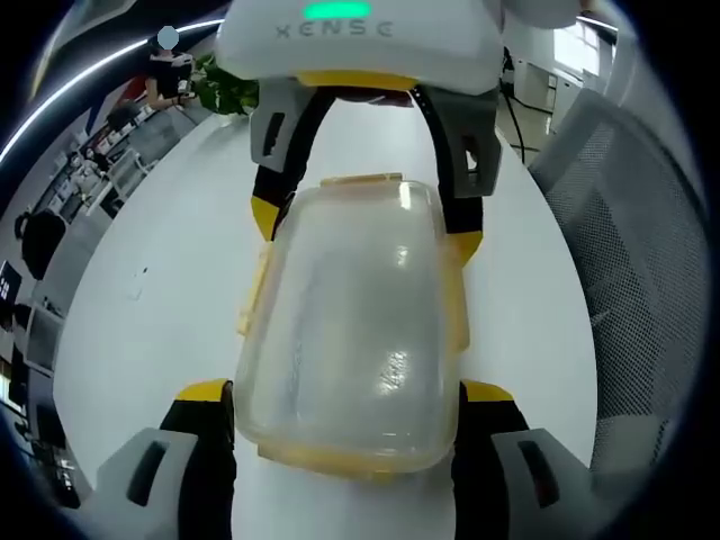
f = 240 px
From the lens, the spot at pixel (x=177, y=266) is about twenty-seven centimetres away.
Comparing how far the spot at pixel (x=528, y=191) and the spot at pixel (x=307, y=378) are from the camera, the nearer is the spot at pixel (x=307, y=378).
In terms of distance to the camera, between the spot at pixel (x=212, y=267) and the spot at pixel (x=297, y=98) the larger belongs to the spot at pixel (x=212, y=267).
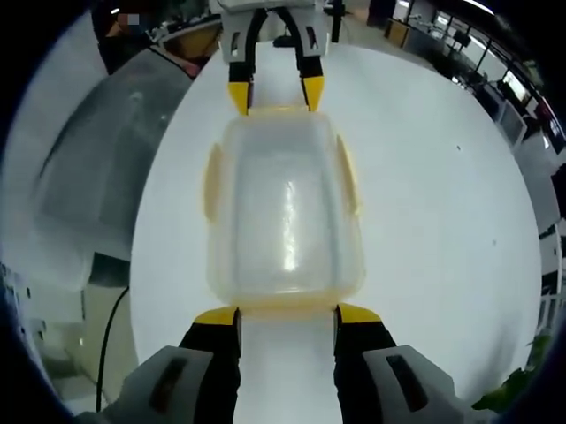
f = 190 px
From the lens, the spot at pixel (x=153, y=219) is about twenty-one centimetres away.
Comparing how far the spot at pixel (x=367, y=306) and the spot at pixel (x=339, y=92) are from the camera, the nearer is the spot at pixel (x=367, y=306).
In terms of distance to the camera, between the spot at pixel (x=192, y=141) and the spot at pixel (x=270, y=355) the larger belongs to the spot at pixel (x=192, y=141).
